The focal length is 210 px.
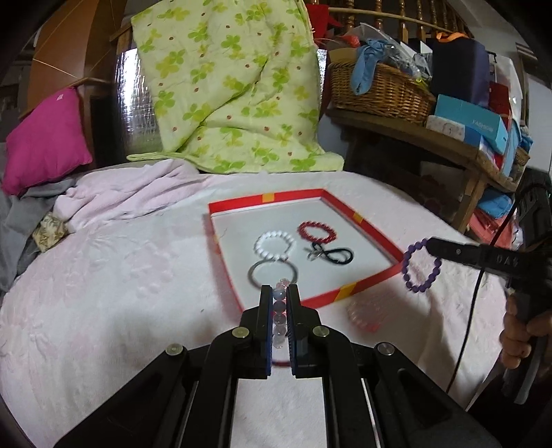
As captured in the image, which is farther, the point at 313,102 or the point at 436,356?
the point at 313,102

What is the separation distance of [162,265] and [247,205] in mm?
211

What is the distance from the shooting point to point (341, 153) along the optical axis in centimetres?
114.3

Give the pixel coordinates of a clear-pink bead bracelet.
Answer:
[279, 319]

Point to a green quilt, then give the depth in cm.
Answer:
[228,90], 69.6 cm

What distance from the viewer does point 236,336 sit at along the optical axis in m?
0.07

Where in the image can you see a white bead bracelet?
[275,245]

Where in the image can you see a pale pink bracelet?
(362, 315)

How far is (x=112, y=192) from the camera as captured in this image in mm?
405

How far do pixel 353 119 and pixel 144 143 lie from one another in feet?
3.13

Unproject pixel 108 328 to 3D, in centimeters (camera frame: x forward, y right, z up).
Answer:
(18.2, -20.8, -11.4)

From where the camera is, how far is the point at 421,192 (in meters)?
0.80

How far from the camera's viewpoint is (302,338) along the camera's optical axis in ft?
0.24

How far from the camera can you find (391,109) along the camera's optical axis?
0.60 m

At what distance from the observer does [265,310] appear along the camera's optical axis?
0.09 m

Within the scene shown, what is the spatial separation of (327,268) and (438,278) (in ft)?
0.72

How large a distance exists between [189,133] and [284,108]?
431 mm

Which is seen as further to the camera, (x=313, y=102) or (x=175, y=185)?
(x=313, y=102)

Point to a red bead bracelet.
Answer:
(316, 232)

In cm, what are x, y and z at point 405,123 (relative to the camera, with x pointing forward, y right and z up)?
(54.3, 44.1, 38.5)

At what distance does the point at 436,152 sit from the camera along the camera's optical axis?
0.49m

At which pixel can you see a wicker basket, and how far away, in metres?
(380, 90), 0.571 metres

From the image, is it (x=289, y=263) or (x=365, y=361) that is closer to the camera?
(x=365, y=361)
